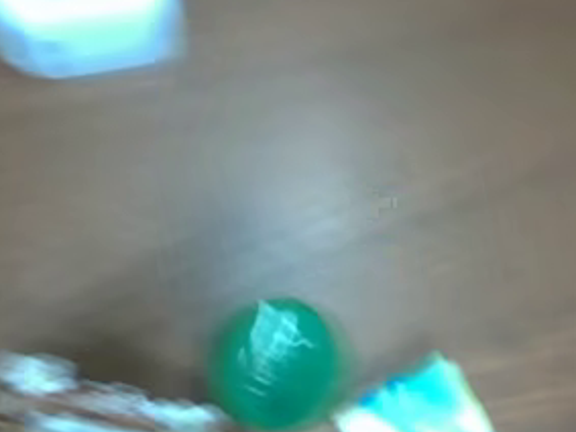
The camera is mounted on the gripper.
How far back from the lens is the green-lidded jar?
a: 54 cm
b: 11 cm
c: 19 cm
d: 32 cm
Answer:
d
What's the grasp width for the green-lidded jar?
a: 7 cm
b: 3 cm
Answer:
a
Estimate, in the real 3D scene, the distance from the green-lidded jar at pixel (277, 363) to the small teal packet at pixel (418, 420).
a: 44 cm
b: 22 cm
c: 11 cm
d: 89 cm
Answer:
c
